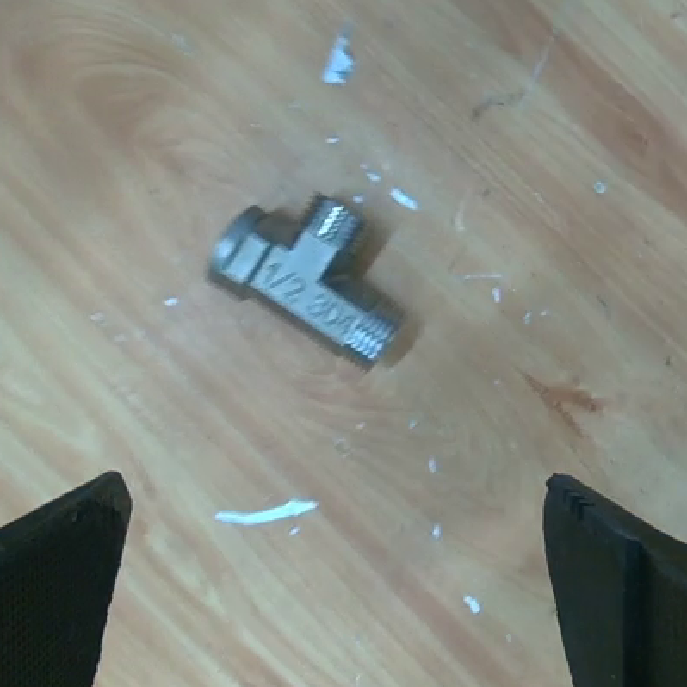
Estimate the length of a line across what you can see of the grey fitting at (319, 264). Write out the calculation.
Physical size ≈ 4.6 cm
Edges: (237, 218), (383, 300)
Apparent size = sqrt((383 - 237)^2 + (300 - 218)^2) = 167 px
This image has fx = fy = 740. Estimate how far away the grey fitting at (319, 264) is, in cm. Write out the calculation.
Depth = focal length * physical size / apparent size = 740 * 4.6 / 167 = 20.4 cm
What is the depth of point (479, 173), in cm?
20.7
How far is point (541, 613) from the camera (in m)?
0.229
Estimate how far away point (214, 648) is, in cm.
25.3
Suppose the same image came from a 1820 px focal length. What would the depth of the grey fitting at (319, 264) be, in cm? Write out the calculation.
Depth = focal length * physical size / apparent size = 1820 * 4.6 / 167 = 50.1 cm
